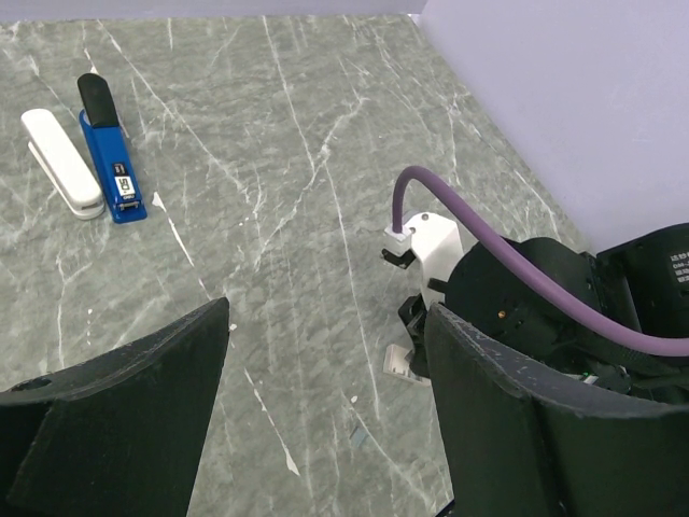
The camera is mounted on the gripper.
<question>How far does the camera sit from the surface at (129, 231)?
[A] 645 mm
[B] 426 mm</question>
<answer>[B] 426 mm</answer>
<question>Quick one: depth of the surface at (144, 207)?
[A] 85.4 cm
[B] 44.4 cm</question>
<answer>[B] 44.4 cm</answer>
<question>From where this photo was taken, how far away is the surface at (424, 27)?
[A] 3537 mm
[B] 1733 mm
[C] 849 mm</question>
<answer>[C] 849 mm</answer>
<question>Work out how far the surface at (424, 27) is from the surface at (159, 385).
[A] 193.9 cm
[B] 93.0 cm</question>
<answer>[B] 93.0 cm</answer>
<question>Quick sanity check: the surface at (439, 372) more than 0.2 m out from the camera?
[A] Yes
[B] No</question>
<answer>[B] No</answer>
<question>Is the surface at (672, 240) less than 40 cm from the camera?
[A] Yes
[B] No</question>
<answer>[A] Yes</answer>
